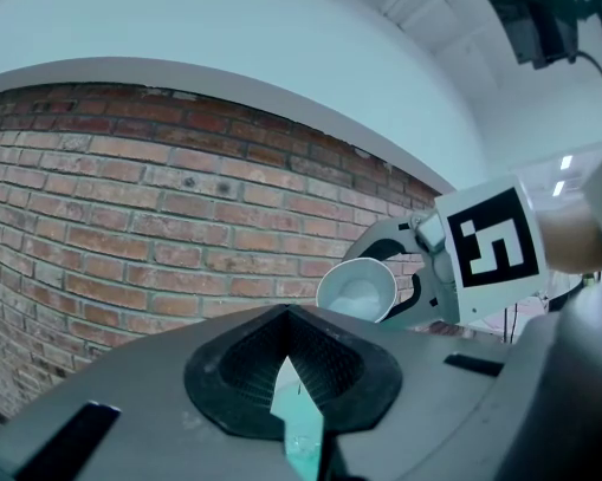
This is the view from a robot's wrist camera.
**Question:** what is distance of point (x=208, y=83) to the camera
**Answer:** It's roughly 0.272 metres from the lens.

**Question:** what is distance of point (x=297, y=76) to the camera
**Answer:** It's roughly 0.318 metres from the lens.

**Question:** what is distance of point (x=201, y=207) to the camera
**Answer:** It's roughly 0.360 metres from the lens.

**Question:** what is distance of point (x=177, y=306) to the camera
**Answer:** It's roughly 0.338 metres from the lens.

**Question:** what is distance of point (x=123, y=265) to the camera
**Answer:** It's roughly 0.282 metres from the lens.

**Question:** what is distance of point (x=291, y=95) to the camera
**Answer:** It's roughly 0.323 metres from the lens.

